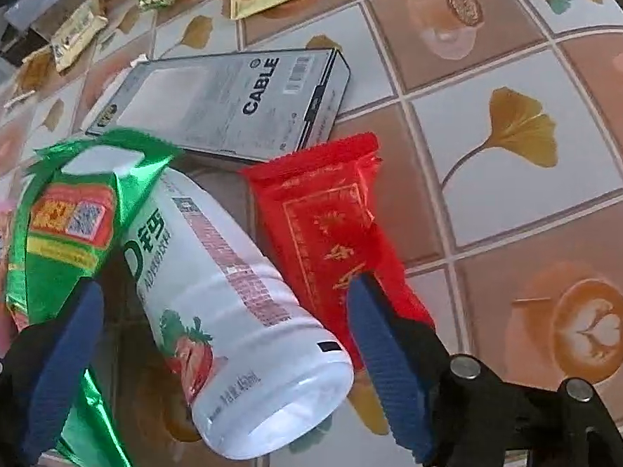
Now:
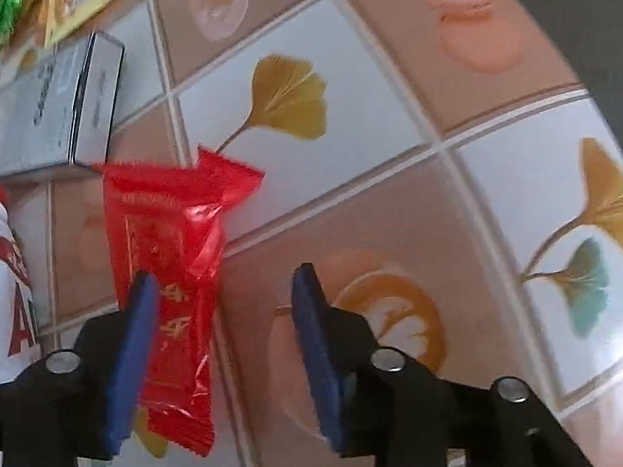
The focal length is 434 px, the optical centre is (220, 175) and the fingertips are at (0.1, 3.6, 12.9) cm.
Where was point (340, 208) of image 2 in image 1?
[568, 226]
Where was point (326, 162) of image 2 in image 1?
[556, 187]
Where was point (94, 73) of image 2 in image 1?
[331, 79]
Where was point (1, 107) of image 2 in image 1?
[187, 79]
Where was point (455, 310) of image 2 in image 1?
out of view
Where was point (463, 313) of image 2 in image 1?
out of view
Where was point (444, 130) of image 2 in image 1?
out of view
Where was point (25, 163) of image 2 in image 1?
[229, 150]
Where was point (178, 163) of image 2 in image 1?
[418, 162]
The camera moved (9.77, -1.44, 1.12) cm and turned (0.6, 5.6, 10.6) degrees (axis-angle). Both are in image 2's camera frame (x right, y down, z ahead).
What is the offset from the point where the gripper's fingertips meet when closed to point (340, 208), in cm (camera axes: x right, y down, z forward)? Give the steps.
Same point in image 1: (568, 226)
Lens distortion: too large to triangulate
Depth ≈ 14.8 cm
Right of the camera = (x - centre x) * depth / focal length = (340 - 220) * 14.8 / 434 = 4.1 cm
Down from the camera = (y - centre y) * depth / focal length = (208 - 175) * 14.8 / 434 = 1.1 cm
Offset = (right, down, depth) - fingertips = (4.1, 1.1, 14.8) - (0.1, 3.6, 12.9) = (4.0, -2.5, 1.9) cm
Between the fingers? no
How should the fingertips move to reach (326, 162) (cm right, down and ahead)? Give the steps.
Same point in image 1: (556, 187)
Lens distortion: too large to triangulate
Depth ≈ 15.8 cm
Right of the camera = (x - centre x) * depth / focal length = (326 - 220) * 15.8 / 434 = 3.9 cm
Down from the camera = (y - centre y) * depth / focal length = (162 - 175) * 15.8 / 434 = -0.5 cm
Offset = (right, down, depth) - fingertips = (3.9, -0.5, 15.8) - (0.1, 3.6, 12.9) = (3.8, -4.1, 2.9) cm
Between the fingers? no
